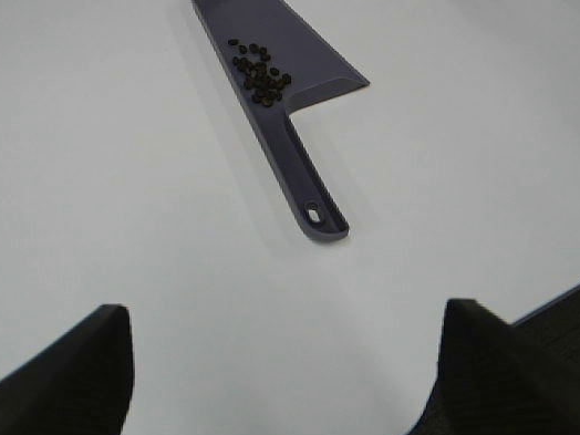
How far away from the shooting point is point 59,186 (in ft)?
1.434

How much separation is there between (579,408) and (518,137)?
0.404 metres

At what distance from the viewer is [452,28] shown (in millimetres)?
514

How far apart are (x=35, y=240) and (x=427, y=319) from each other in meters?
0.290

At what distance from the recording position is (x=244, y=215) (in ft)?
1.364

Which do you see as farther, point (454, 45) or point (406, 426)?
point (454, 45)

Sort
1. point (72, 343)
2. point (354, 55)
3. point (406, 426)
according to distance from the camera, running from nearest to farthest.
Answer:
point (72, 343) → point (406, 426) → point (354, 55)

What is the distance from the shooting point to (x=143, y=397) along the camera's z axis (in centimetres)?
35.0

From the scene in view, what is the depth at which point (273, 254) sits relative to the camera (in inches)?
15.66

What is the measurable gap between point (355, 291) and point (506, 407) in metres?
0.289

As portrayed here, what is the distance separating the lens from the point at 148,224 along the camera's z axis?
1.362ft

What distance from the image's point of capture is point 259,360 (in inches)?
14.13

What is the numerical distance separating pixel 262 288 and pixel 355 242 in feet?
0.248

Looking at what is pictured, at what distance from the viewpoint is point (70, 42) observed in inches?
20.64

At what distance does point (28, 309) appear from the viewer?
38.4cm

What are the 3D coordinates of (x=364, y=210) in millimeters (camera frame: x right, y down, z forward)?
(57, -5, 414)

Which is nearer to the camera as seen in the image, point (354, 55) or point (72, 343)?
point (72, 343)

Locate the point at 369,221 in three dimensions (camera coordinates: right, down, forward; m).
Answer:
(0.059, 0.003, 0.409)

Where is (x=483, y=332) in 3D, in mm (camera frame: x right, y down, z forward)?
(35, 21, 102)

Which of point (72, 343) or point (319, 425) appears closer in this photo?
point (72, 343)

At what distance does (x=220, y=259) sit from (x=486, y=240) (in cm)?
19.2

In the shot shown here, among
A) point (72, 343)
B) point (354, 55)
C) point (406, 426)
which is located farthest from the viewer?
point (354, 55)

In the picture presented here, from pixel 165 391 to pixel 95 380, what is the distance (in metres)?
0.269
